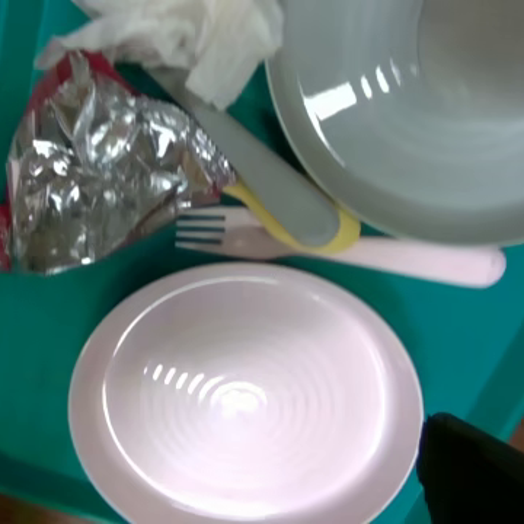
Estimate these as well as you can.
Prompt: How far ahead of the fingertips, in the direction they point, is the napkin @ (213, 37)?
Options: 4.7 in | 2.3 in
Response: 4.7 in

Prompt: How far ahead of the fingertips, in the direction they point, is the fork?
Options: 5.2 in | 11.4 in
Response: 5.2 in

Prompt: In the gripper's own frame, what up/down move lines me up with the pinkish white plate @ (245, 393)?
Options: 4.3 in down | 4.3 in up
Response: 4.3 in down

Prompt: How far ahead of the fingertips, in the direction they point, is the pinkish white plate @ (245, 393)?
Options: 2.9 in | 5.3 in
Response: 5.3 in

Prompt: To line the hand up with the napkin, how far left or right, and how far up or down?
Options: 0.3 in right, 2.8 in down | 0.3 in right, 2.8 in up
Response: 0.3 in right, 2.8 in up

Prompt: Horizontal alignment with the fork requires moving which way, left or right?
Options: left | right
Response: right

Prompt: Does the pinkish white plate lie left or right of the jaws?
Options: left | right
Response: right

